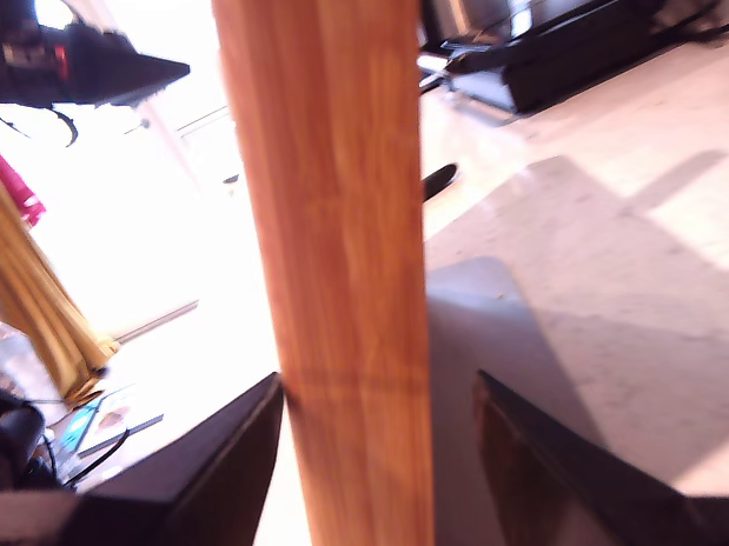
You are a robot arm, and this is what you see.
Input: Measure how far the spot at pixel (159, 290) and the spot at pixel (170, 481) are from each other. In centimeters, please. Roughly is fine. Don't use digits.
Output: Three hundred seventeen centimetres.
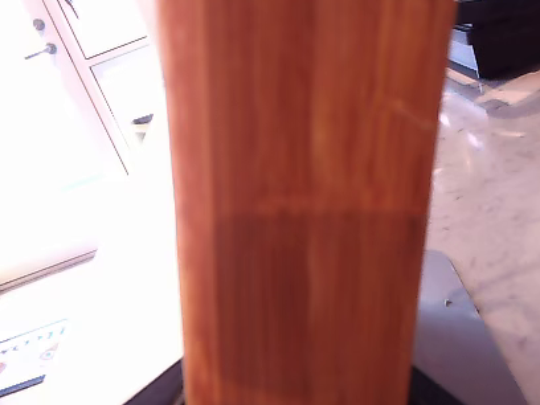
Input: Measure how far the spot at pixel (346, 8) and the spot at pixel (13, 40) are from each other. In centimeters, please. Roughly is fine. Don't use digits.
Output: Two hundred ninety-three centimetres.
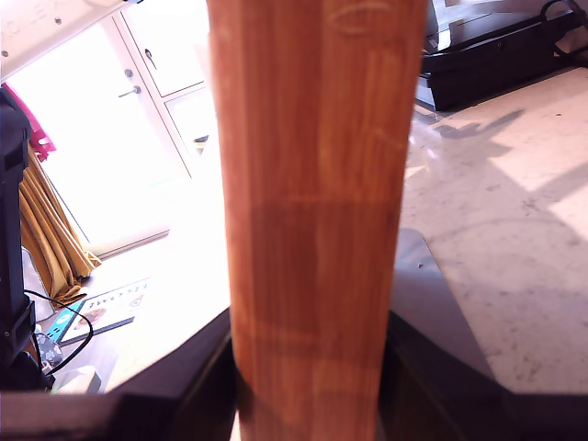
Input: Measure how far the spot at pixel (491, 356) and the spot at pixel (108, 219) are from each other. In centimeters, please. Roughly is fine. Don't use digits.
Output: Three hundred ten centimetres.
